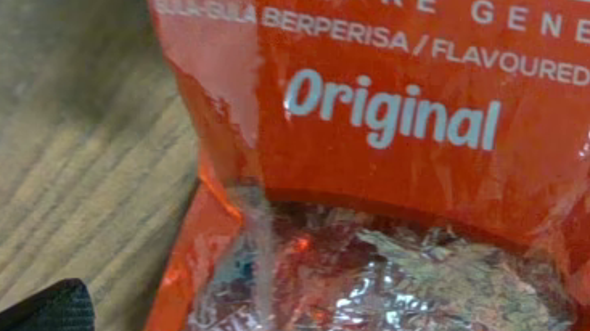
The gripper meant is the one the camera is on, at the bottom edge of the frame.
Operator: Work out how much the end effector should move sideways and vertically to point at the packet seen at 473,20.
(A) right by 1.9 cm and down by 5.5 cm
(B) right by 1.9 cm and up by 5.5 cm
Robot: (B)
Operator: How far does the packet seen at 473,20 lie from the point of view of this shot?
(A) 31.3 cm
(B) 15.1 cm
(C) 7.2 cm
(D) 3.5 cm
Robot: (C)
